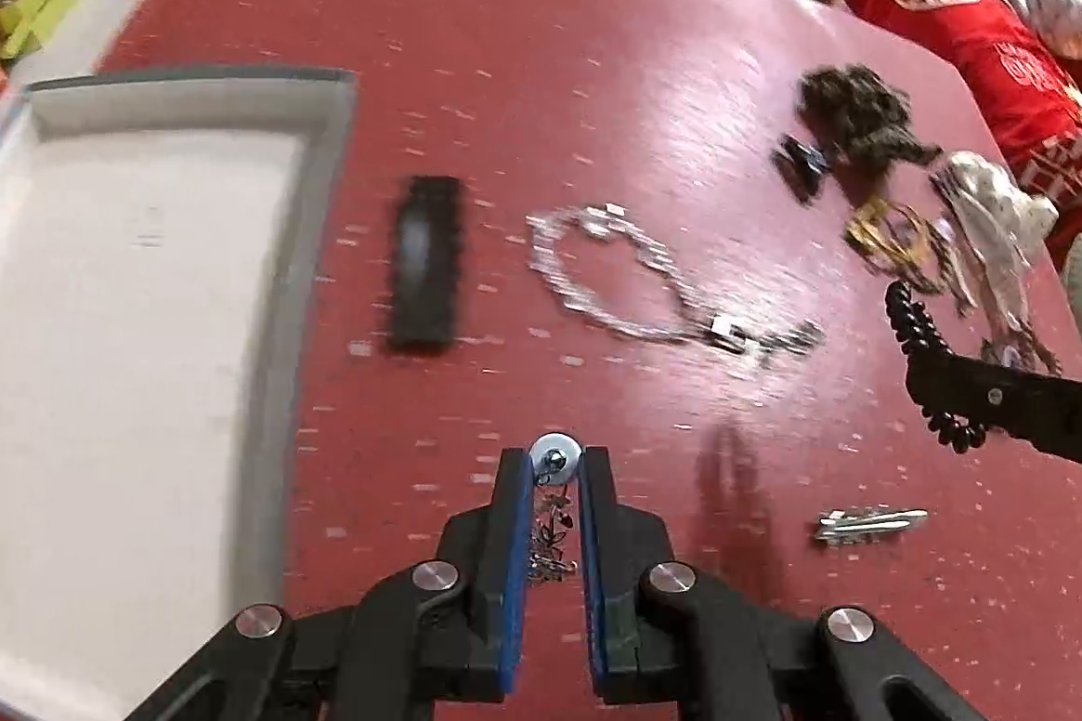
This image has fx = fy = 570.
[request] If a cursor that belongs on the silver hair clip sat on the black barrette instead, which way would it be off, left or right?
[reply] Left.
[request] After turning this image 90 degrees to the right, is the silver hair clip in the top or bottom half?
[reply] Bottom.
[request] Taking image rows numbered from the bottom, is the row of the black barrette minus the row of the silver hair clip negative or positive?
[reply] Positive.
